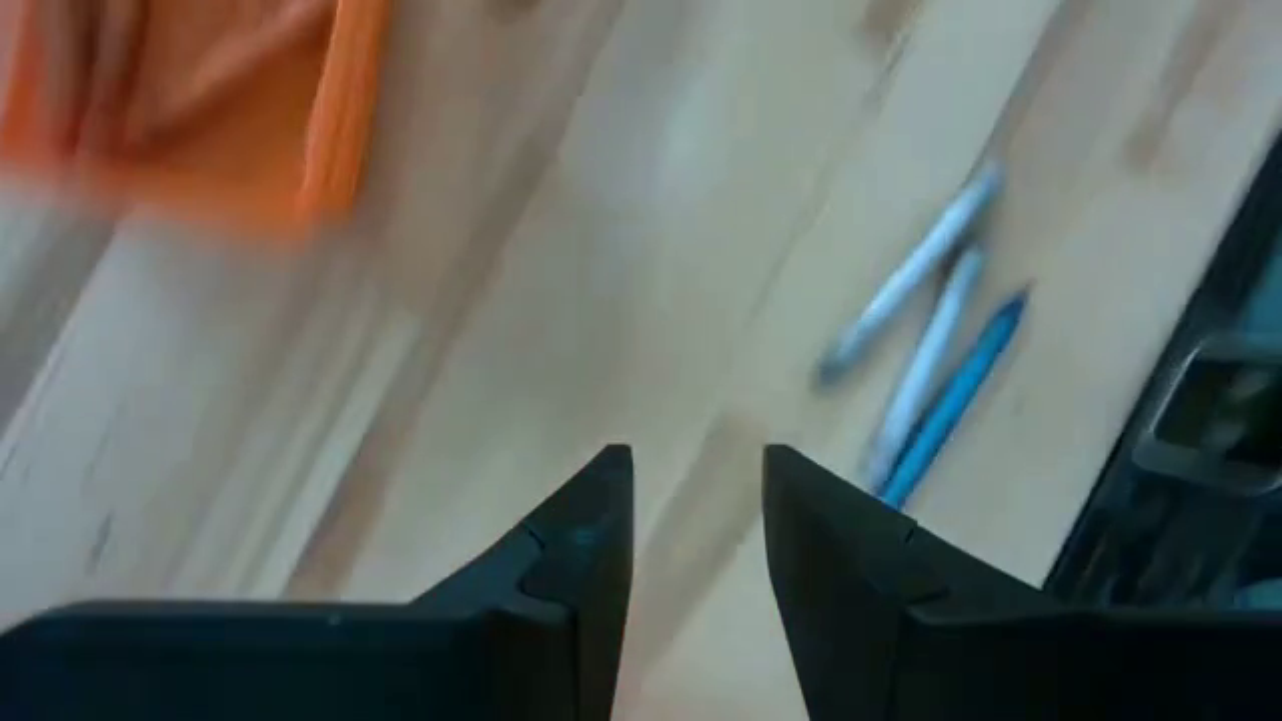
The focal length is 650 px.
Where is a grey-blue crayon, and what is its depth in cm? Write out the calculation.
Pixel: (964, 211)
Endpoints: (819, 384), (1001, 168)
Apparent size = sqrt((1001 - 819)^2 + (384 - 168)^2) = 282 px
Real size ≈ 9.5 cm
Distance = focal length * real size / apparent size = 650 * 9.5 / 282 = 21.9 cm
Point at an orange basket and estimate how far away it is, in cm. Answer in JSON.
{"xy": [255, 173], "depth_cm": 18.1}
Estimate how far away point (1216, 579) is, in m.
0.19
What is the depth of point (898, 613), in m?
0.06
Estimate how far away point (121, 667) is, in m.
0.03
